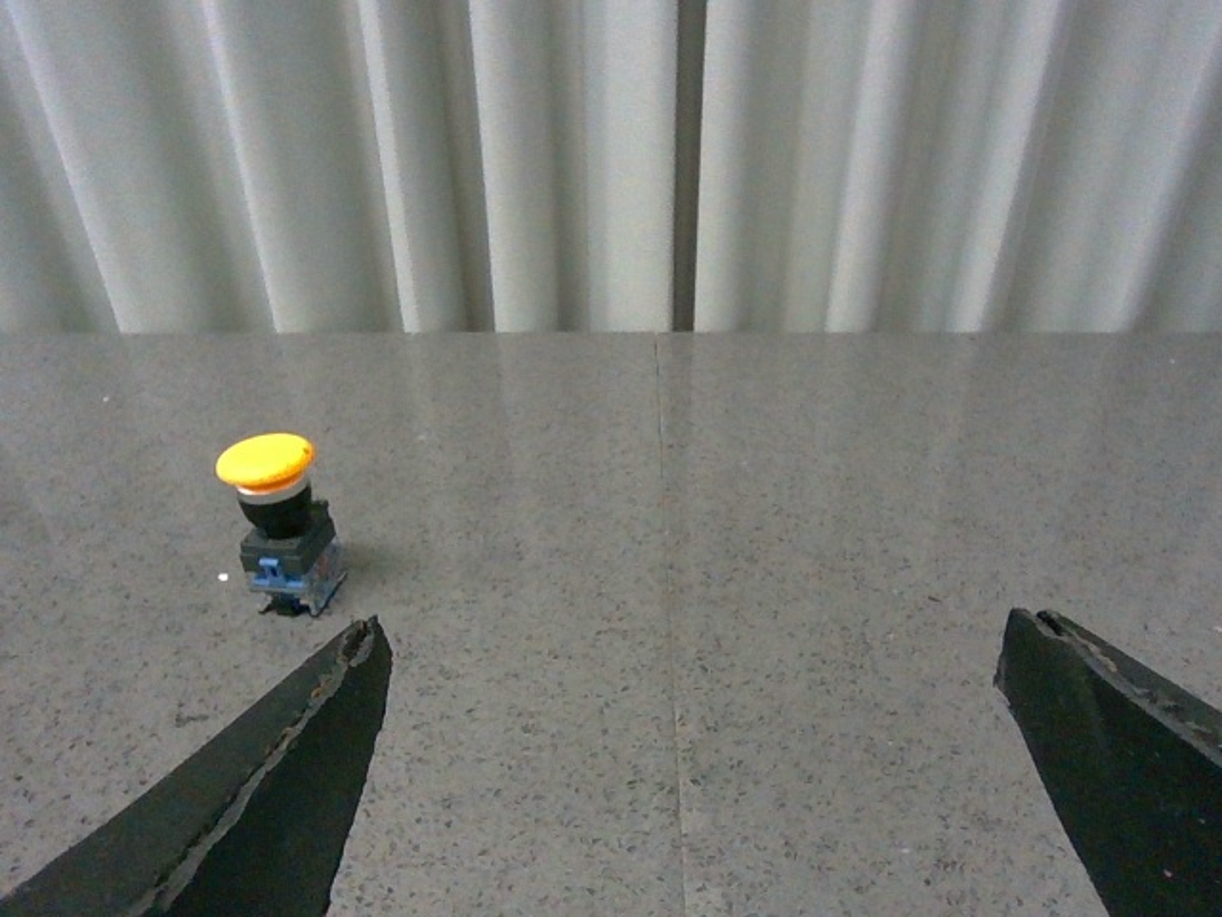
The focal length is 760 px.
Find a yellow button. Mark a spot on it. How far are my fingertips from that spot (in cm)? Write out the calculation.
Where the fingertips would meet: pixel (671, 638), depth ≈ 10.0 cm
Yellow button: pixel (273, 459), depth ≈ 31.8 cm
Ahead = object depth − fingertip depth = 31.8 − 10.0 = 21.8 cm
Right of the fingertips ≈ -15.0 cm
Down from the fingertips ≈ -2.6 cm
Distance = √(ahead² + right² + down²) = √(21.8² + (-15.0)² + (-2.6)²) = 26.6 cm
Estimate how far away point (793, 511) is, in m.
0.418
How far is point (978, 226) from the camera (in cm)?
64.3
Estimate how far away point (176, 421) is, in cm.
52.0
